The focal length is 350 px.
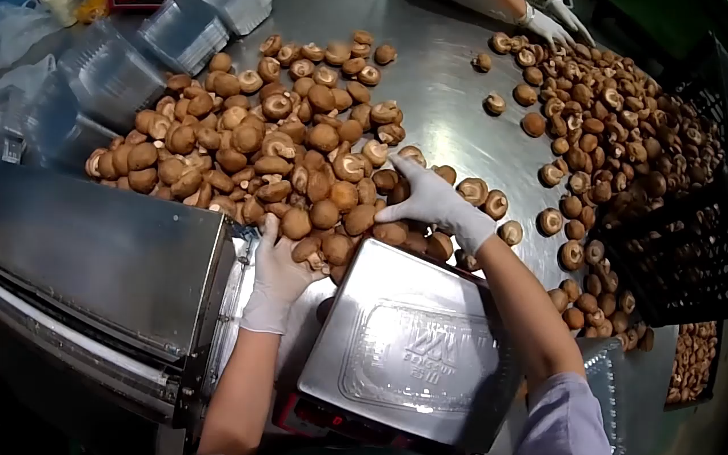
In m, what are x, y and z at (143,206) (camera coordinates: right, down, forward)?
(-0.269, -0.025, 0.370)

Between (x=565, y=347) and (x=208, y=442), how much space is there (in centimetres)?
42.1

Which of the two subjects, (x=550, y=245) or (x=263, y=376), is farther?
(x=550, y=245)

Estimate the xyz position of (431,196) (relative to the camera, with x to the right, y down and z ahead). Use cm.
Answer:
(8.9, -4.0, 45.5)

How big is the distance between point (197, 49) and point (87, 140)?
0.267 metres

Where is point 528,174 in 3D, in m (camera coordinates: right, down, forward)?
(0.326, -0.100, 0.629)

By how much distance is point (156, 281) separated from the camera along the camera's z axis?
36.1 cm

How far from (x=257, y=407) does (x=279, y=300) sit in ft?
0.478

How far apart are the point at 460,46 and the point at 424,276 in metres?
0.541

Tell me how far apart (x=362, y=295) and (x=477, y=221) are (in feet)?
0.561

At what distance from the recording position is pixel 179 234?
372 mm

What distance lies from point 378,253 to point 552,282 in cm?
37.0

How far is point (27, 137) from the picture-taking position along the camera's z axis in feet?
1.344

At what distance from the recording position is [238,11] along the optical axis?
0.574 metres

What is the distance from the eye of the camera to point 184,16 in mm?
539

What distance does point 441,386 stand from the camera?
0.423 m

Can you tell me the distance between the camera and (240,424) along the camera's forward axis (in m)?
0.350

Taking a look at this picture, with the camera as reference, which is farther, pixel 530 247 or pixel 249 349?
pixel 530 247

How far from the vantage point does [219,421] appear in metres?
0.344

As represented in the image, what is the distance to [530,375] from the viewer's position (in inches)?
14.12
